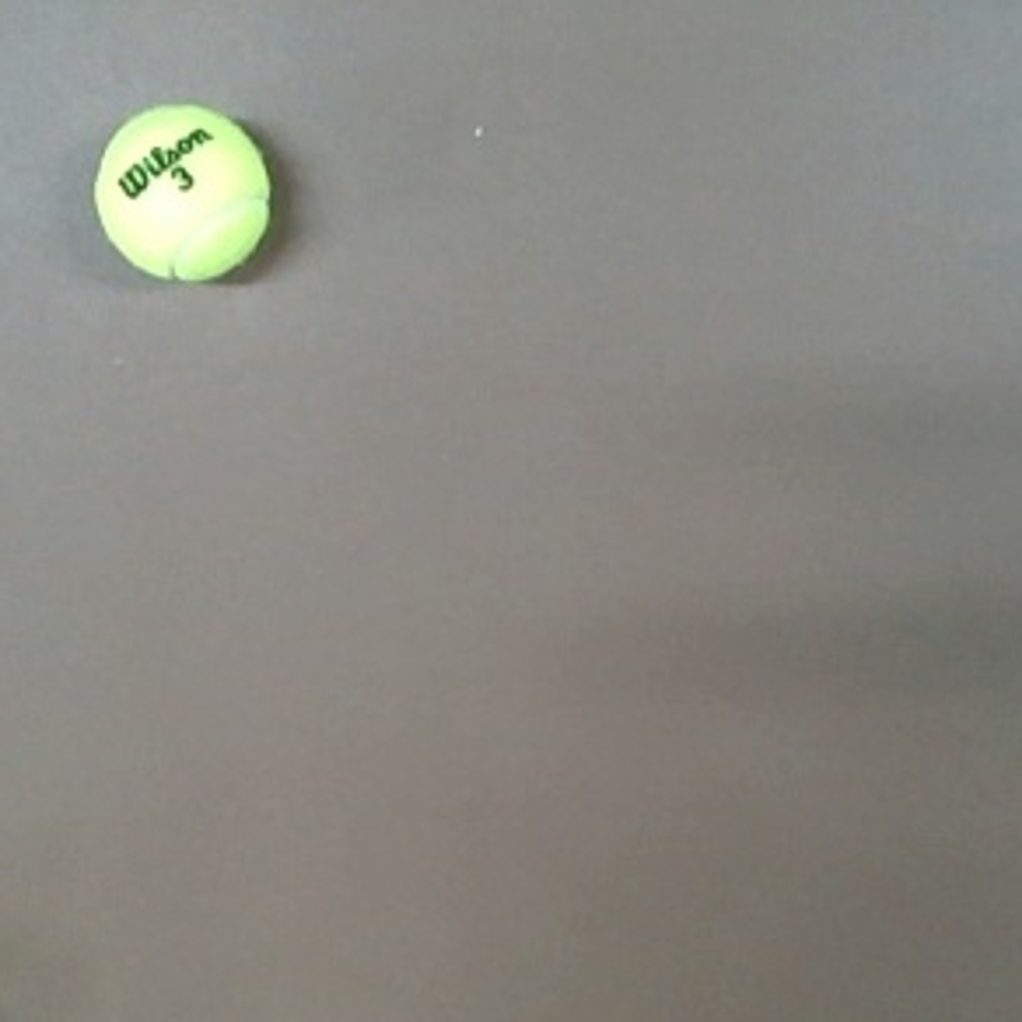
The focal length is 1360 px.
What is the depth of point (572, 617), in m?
0.618
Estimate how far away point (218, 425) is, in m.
0.601
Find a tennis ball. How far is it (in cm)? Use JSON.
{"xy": [183, 190], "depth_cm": 51.9}
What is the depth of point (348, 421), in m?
0.599
